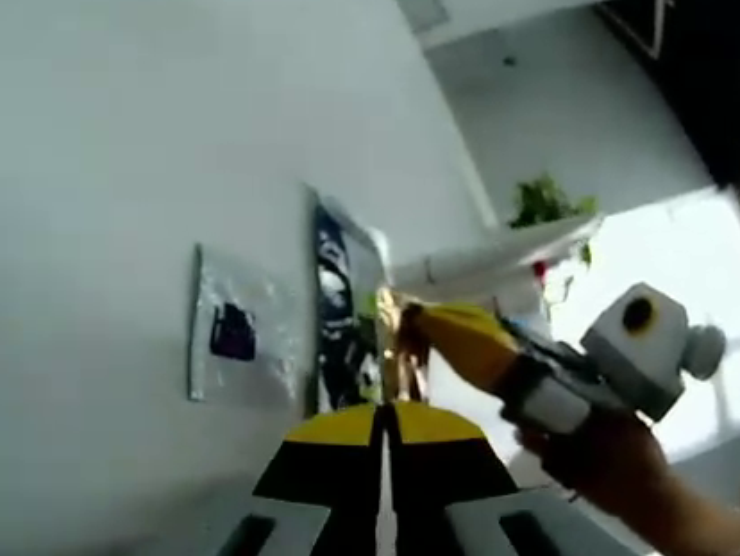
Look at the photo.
Hey, which is nearer the camera, the spot at 633,510 or the spot at 642,276?
Answer: The spot at 633,510
The spot at 399,224 closer than 18 cm to the lens? True or false?
Answer: False
When you look at this photo, can you tell me which of the two, the spot at 140,50 or the spot at 613,124, is positioned farther away from the camera that took it?
Answer: The spot at 613,124
Which is farther from the spot the photo was taken from, the spot at 449,79 or the spot at 204,501?
Answer: The spot at 449,79
How far is the spot at 204,501 away from the spot at 399,224? Use centimeters.
Answer: 31.7 cm
